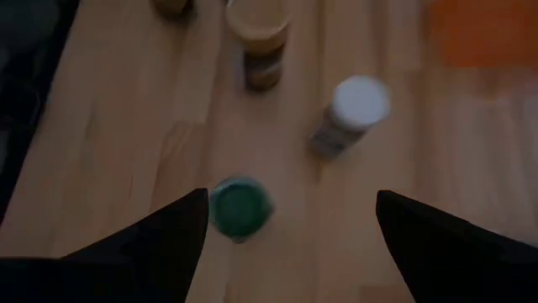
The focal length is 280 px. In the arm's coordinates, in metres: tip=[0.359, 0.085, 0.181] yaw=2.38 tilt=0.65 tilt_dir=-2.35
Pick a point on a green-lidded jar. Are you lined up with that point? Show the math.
Green-lidded jar: pixel (241, 209)
Spot straight below the gripper: (279, 222)
Gap right in the image ≈ -0.032 m
Gap up in the image ≈ 0.004 m
Image right, in the arm's axes = (cos(yaw), sin(yaw)) = (cos(2.38), sin(2.38)) = (-0.724, 0.690)
Image up, in the arm's axes = (-sin(yaw), cos(yaw)) = (-0.690, -0.724)
Move = gap right × image right + gap up × image up = -0.032 × (-0.724, 0.690) + 0.004 × (-0.690, -0.724) = (0.020, -0.025) m
Goal = tip + move = (0.359, 0.085) + (0.020, -0.025) = (0.379, 0.060) m
Length of the move = √(0.020² + (-0.025)²) = 0.032 m
Lined up (within 0.02 m)? 0.032 ≥ 0.02, so no
